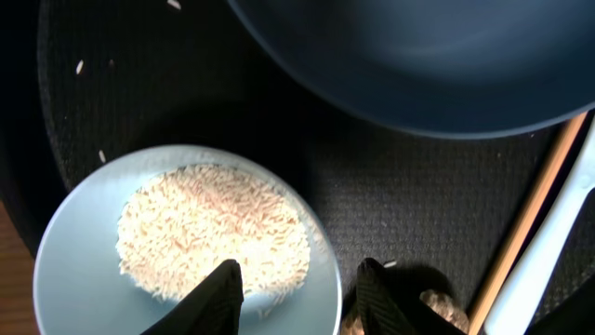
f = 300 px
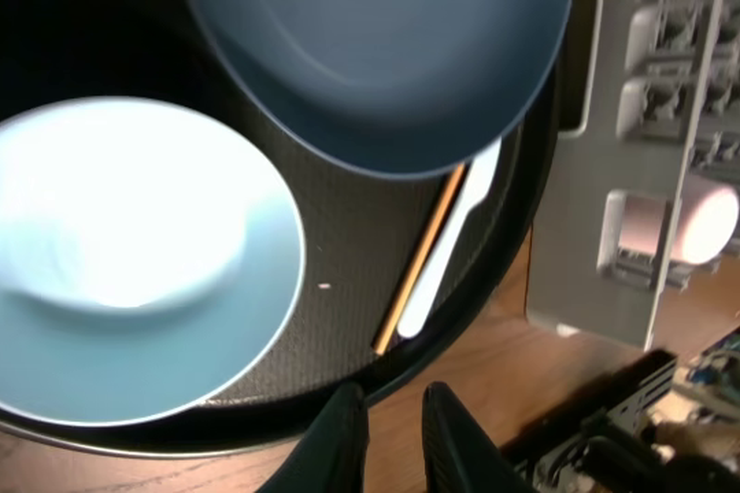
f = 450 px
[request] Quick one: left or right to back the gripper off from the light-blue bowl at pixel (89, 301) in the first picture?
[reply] right
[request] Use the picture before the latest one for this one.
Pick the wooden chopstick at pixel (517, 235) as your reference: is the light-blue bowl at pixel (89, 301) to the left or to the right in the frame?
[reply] left
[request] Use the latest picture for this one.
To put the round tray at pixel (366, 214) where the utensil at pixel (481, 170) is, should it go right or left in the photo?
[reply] right
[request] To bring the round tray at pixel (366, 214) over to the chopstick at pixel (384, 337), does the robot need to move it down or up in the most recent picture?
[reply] down
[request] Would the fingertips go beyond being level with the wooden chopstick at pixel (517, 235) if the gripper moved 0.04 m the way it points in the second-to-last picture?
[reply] no
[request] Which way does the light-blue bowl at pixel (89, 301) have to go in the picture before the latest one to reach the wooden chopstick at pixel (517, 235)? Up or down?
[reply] up
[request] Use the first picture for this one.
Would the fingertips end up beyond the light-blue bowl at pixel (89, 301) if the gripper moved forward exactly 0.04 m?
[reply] yes
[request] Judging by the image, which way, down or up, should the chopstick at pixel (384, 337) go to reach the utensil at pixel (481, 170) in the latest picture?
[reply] up
